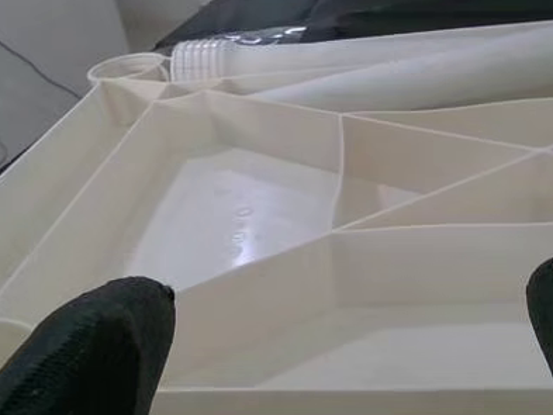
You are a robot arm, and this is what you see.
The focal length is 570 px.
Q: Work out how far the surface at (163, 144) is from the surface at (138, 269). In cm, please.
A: 11.0 cm
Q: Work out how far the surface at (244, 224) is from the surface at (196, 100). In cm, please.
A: 9.9 cm
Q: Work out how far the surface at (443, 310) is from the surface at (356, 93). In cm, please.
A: 13.9 cm
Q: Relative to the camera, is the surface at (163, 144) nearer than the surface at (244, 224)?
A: nope
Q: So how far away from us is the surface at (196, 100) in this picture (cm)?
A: 30.9 cm
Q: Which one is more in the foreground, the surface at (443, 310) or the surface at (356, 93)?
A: the surface at (443, 310)
